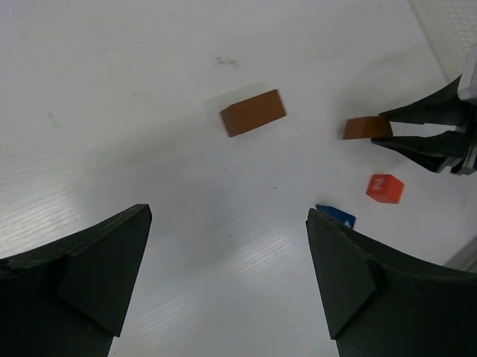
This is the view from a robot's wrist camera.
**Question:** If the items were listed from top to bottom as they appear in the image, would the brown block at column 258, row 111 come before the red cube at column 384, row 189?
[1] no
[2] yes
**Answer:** 2

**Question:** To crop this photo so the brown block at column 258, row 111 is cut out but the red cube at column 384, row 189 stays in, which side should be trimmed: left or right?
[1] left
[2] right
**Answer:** 1

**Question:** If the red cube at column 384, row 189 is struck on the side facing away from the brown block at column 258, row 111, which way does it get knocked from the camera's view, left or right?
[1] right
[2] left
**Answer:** 2

